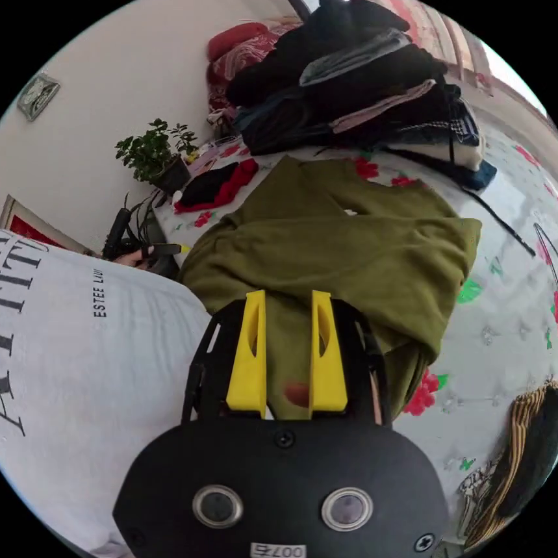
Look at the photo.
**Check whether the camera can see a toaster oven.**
nope

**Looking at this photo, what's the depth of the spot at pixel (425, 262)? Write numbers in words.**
twenty-seven centimetres

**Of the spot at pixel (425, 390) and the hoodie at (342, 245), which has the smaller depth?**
the spot at pixel (425, 390)

